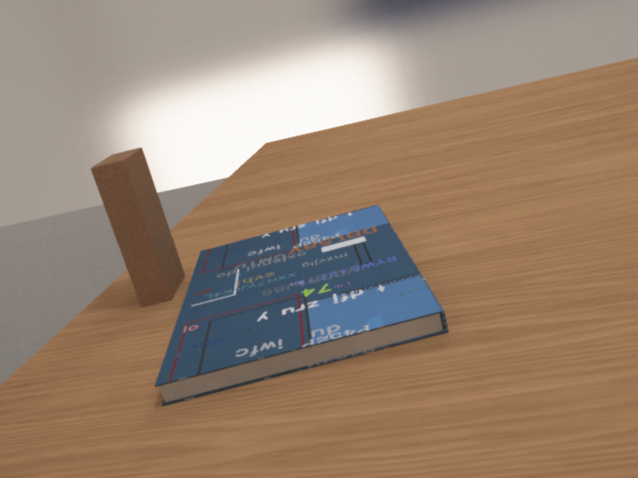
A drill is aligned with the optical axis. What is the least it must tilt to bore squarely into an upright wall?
17 degrees
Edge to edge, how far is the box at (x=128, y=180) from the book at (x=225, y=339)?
15 mm
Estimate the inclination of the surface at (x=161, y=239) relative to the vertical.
0 degrees
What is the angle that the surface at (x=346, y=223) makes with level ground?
0 degrees
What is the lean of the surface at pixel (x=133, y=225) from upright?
0 degrees
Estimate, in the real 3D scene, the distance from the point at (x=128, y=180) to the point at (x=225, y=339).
162 mm
